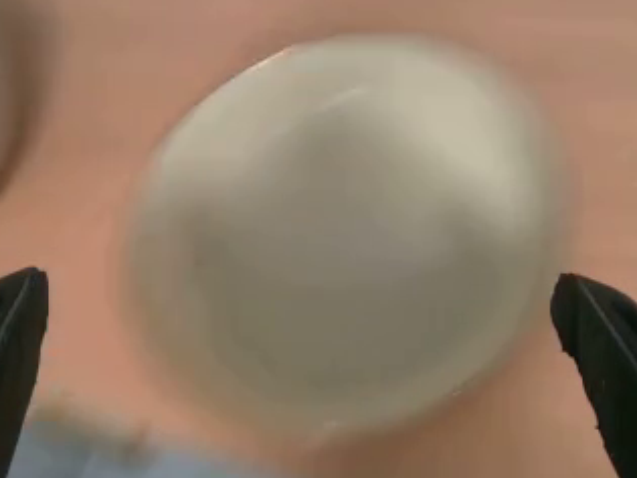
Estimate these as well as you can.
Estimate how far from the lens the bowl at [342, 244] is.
0.210 m

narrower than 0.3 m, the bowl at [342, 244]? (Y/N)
Y

